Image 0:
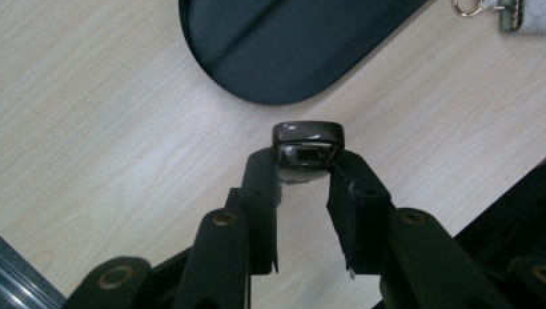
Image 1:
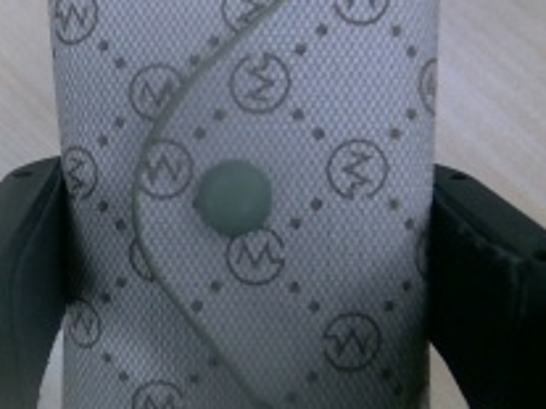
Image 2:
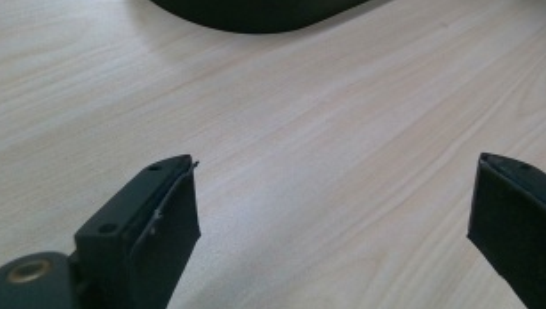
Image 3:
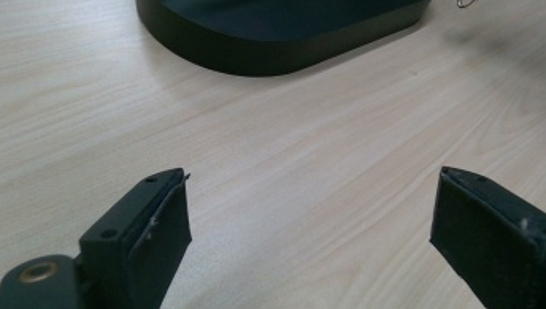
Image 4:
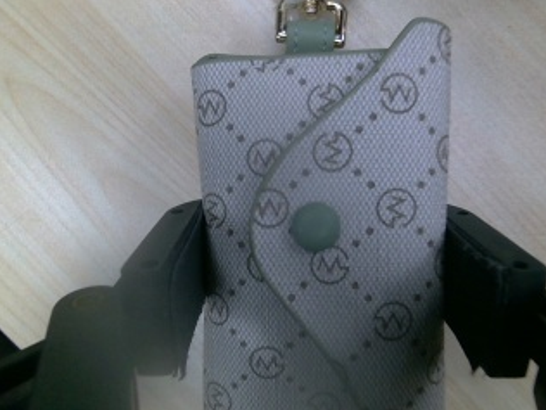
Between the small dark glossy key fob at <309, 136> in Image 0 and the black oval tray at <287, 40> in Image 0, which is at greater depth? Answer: black oval tray
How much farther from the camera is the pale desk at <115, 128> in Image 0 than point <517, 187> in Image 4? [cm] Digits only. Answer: 14.7
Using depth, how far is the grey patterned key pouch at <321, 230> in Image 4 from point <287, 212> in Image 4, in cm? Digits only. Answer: 0.8
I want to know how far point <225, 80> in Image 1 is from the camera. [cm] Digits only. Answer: 7.4
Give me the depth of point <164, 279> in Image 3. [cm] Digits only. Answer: 8.0
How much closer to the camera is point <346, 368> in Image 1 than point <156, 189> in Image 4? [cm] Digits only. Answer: 4.0
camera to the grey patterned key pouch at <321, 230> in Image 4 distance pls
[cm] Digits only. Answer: 7.5
